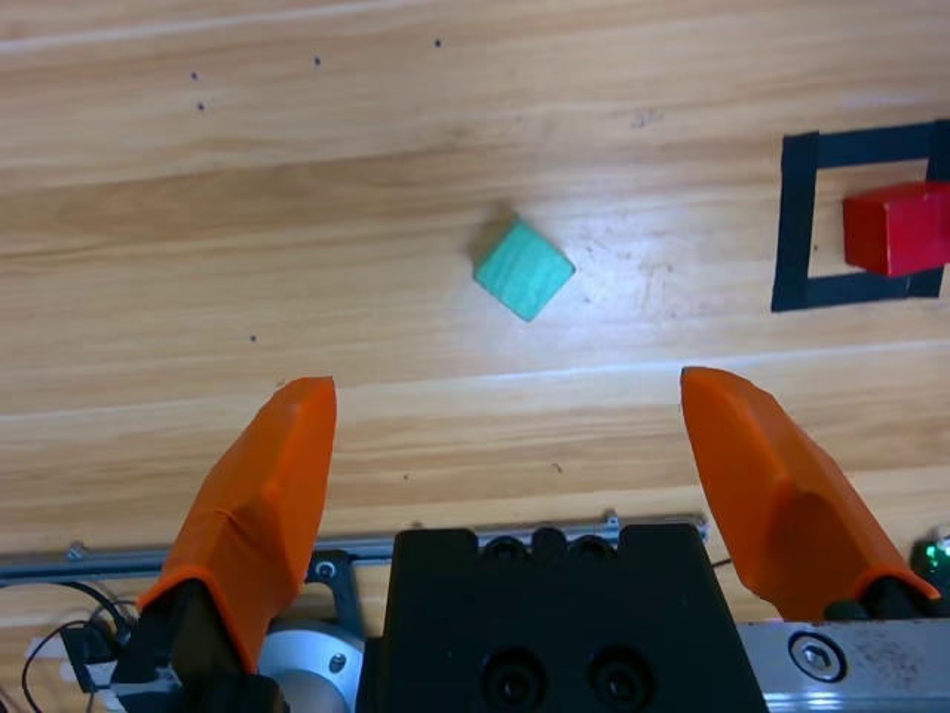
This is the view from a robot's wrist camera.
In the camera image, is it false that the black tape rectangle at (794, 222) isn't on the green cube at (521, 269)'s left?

no

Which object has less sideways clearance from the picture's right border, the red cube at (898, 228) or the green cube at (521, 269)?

the red cube

